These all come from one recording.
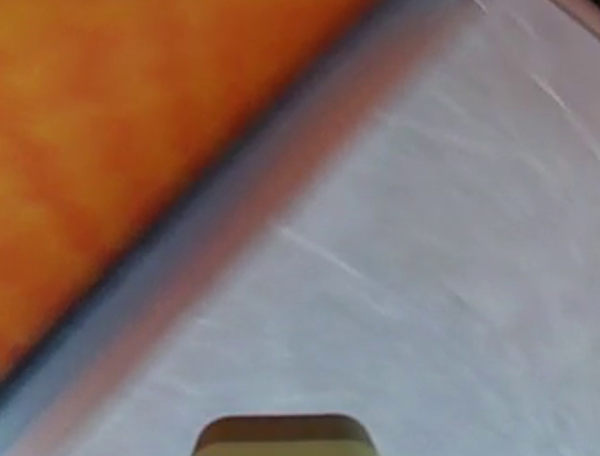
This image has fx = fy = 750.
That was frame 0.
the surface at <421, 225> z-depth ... 435 mm.
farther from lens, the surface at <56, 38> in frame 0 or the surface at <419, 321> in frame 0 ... The surface at <419, 321> in frame 0.
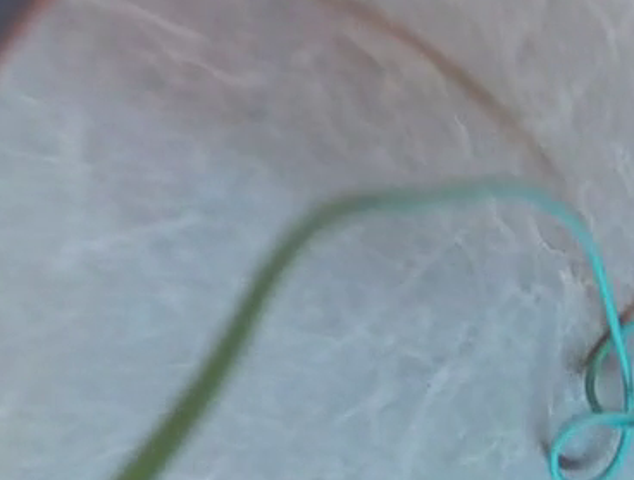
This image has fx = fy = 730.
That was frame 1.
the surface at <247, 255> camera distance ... 237 mm.
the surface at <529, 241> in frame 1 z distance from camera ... 251 mm.
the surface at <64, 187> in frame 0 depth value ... 313 mm.
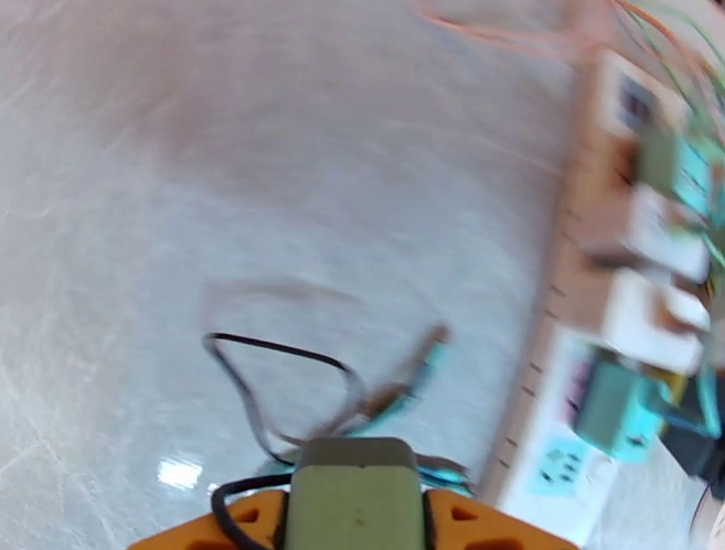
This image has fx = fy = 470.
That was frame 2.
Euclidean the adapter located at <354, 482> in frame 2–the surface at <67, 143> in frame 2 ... 234 mm.
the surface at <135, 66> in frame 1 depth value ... 242 mm.
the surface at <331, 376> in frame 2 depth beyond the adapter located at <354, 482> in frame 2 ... 154 mm.
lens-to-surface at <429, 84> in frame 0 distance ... 463 mm.
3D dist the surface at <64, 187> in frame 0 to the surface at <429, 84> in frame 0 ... 248 mm.
